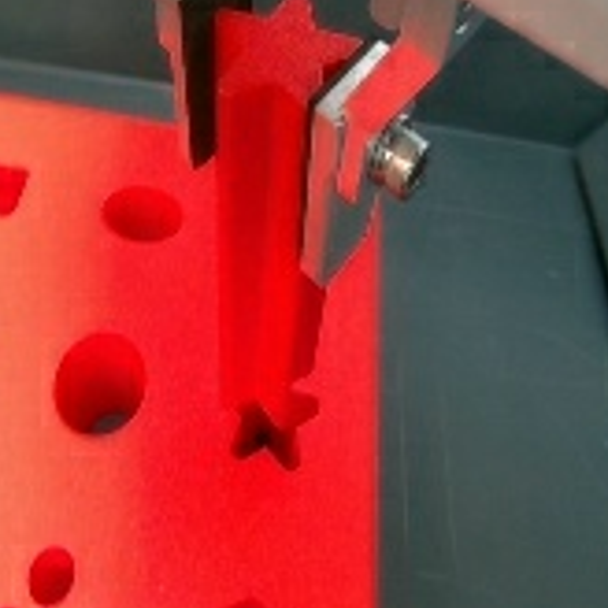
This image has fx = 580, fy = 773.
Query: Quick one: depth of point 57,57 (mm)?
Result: 366
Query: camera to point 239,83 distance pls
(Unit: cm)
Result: 11.9
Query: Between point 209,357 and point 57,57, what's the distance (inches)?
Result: 9.2
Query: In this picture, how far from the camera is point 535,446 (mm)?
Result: 290
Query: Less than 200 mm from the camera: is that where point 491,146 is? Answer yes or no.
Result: No.
